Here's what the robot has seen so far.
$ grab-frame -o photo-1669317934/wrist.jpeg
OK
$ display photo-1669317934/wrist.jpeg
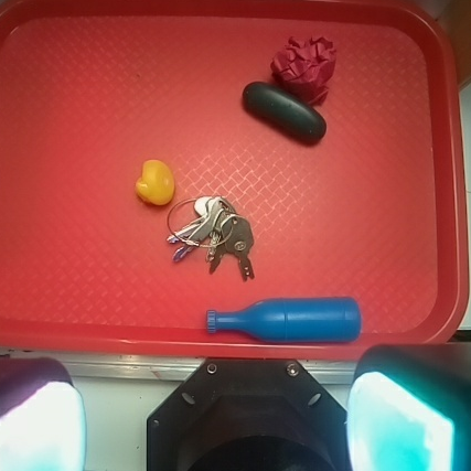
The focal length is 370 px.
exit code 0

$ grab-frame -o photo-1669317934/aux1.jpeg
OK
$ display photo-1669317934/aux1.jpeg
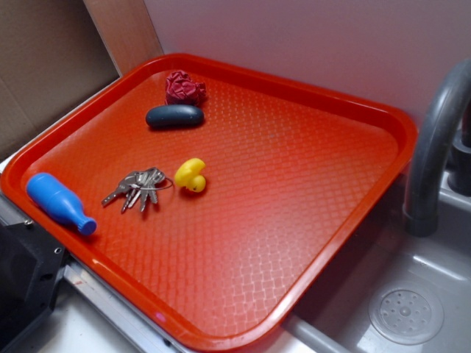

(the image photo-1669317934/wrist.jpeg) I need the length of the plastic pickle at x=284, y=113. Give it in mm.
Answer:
73mm
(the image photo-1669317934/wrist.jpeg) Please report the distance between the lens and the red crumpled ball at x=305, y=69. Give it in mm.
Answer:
278mm
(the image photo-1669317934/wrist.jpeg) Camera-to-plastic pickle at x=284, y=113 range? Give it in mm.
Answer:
283mm
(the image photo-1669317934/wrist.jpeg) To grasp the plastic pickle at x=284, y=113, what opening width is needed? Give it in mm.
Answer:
26mm
